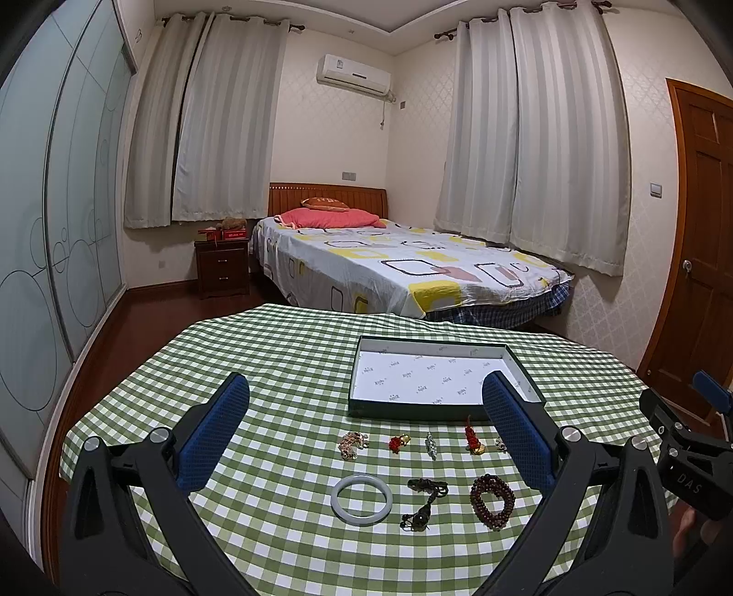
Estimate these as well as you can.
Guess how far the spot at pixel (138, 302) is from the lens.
around 1.84 meters
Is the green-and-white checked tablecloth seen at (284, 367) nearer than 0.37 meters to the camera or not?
no
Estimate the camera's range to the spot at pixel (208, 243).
around 1.96 meters
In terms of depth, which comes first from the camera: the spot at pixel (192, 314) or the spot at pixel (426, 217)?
the spot at pixel (192, 314)
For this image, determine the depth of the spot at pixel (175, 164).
around 1.80 meters
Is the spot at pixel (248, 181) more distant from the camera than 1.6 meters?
yes
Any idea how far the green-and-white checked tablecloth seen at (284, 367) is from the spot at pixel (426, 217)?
around 2.50 meters
